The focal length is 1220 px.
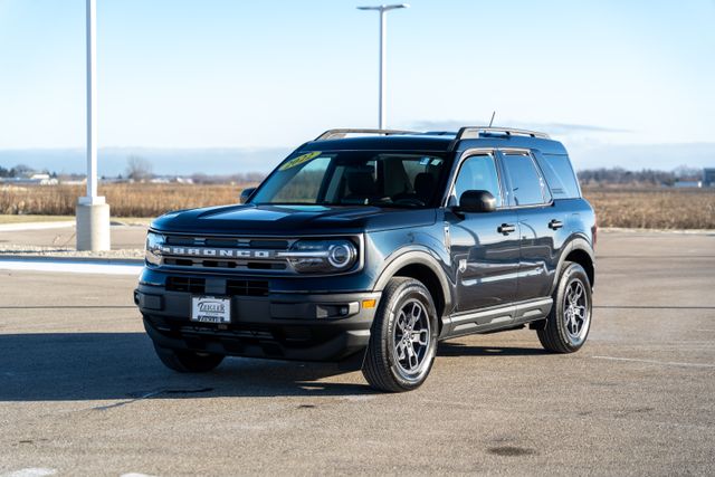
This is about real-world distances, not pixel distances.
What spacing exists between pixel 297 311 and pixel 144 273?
1.48m

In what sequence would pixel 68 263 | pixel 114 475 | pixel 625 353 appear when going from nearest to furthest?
pixel 114 475 → pixel 625 353 → pixel 68 263

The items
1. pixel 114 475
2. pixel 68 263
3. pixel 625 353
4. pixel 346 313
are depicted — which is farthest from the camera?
pixel 68 263

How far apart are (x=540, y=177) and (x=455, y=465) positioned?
496 cm

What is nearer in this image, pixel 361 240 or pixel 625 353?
pixel 361 240

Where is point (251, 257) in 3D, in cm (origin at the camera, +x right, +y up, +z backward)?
(-75, -13, -863)

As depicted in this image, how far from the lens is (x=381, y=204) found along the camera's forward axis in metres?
9.77

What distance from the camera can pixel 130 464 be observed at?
6594 millimetres

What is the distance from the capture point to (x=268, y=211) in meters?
9.23

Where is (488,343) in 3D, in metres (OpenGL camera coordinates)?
(1.29, -1.03, -11.99)

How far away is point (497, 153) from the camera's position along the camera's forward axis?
34.6ft

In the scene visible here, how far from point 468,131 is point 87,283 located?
30.6ft

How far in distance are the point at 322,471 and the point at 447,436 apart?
47.1 inches

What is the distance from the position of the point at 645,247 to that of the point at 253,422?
74.4ft

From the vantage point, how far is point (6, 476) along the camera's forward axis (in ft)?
20.7

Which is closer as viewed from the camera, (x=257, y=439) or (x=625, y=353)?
(x=257, y=439)

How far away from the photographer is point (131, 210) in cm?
4806

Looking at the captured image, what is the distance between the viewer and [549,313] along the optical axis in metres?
11.0

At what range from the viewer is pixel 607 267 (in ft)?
73.4

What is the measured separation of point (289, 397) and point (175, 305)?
3.50ft

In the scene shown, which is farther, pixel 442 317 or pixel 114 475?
pixel 442 317

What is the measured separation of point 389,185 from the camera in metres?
9.95

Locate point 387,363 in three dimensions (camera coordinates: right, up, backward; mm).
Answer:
(211, -892, -8703)
